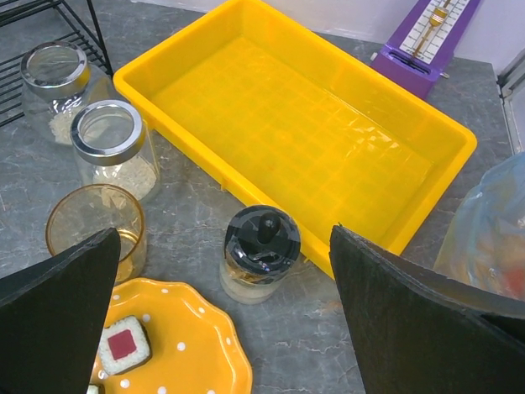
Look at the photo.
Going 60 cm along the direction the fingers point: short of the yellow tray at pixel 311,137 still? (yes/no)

No.

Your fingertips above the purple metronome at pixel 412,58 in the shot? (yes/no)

No.

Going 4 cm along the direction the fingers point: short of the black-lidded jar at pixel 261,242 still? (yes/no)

Yes.

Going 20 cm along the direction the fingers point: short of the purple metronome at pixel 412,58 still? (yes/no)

Yes.

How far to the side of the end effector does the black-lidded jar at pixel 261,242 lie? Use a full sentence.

The left-right offset of the black-lidded jar at pixel 261,242 with respect to the end effector is 2.9 cm to the right.

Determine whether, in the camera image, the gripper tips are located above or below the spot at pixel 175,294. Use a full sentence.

The gripper tips appear above the spot at pixel 175,294 in the camera image.

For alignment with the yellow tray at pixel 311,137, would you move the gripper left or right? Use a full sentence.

From the hand's current position, the yellow tray at pixel 311,137 is to the right.

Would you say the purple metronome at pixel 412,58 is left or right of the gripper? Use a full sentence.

To grasp the purple metronome at pixel 412,58, the jaws have to slide right.

